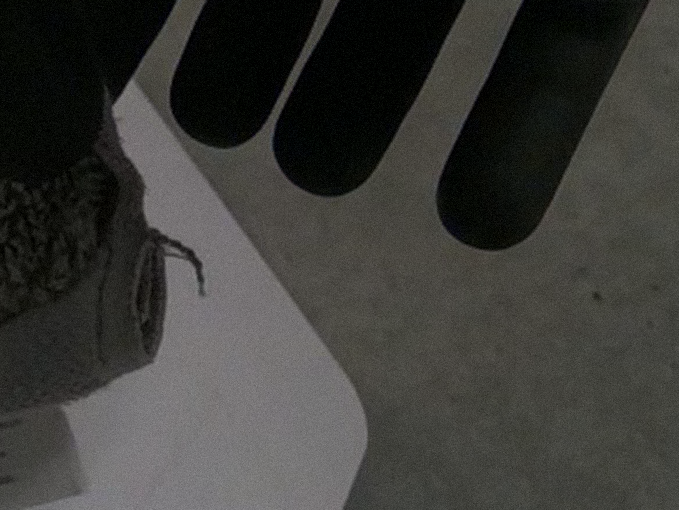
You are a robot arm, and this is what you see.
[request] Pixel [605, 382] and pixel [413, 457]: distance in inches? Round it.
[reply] 7
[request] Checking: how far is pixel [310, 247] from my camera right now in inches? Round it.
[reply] 30
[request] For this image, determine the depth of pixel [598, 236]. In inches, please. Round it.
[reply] 28
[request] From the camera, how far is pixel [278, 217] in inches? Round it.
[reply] 30
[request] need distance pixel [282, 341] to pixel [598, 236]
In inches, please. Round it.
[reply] 10
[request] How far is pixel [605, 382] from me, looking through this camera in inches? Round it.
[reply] 29
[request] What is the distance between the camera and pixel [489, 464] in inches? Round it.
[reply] 31
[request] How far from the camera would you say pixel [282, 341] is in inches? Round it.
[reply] 29
